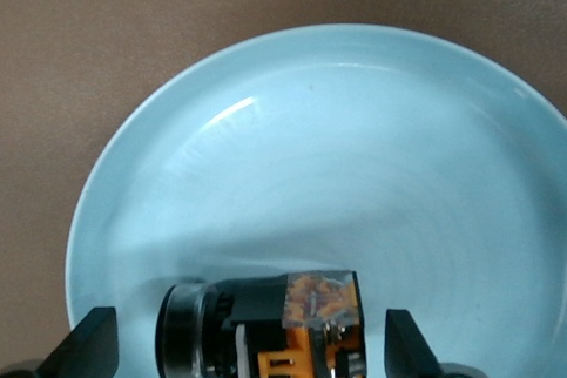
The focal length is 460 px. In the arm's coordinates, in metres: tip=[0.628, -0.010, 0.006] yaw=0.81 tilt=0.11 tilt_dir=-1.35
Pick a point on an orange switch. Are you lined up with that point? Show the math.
Orange switch: at (275, 343)
Spot straight below the gripper: (251, 334)
Offset right in the picture: about 0.011 m
Offset up in the picture: about 0.012 m
Picture right, in the arm's axes = (cos(yaw), sin(yaw)) = (cos(0.81), sin(0.81)) = (0.689, 0.724)
Picture up, in the arm's axes = (-sin(yaw), cos(yaw)) = (-0.724, 0.689)
Move = offset right * picture right + offset up * picture up = 0.011 * (0.689, 0.724) + 0.012 * (-0.724, 0.689) = (-0.001, 0.016) m
Target = tip + move = (0.628, -0.010) + (-0.001, 0.016) = (0.627, 0.006) m
Distance to move = sqrt((-0.001)^2 + 0.016^2) = 0.016 m
Lined up (within 0.02 m)? 0.016 < 0.02, so yes
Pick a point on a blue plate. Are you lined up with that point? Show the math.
Blue plate: at (453, 181)
Spot straight below the gripper: (251, 334)
Offset right in the picture: about 0.071 m
Offset up in the picture: about 0.055 m
Picture right, in the arm's axes = (cos(yaw), sin(yaw)) = (cos(0.81), sin(0.81)) = (0.689, 0.724)
Picture up, in the arm's axes = (-sin(yaw), cos(yaw)) = (-0.724, 0.689)
Move = offset right * picture right + offset up * picture up = 0.071 * (0.689, 0.724) + 0.055 * (-0.724, 0.689) = (0.009, 0.089) m
Target = tip + move = (0.628, -0.010) + (0.009, 0.089) = (0.637, 0.079) m
Distance to move = sqrt(0.009^2 + 0.089^2) = 0.089 m
Lined up (within 0.02 m)? 0.089 >= 0.02, so no
